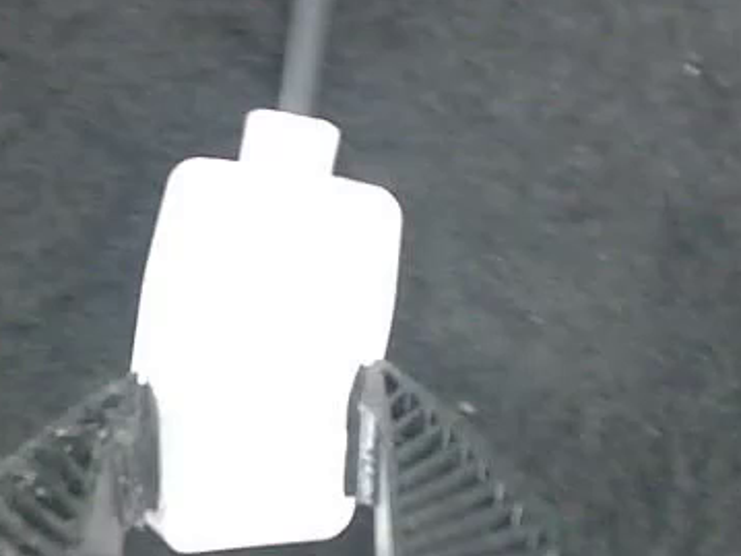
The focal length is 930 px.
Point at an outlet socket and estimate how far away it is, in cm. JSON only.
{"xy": [269, 317], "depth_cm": 12.7}
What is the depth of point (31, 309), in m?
0.137
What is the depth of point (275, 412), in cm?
12.8
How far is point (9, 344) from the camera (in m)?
0.138
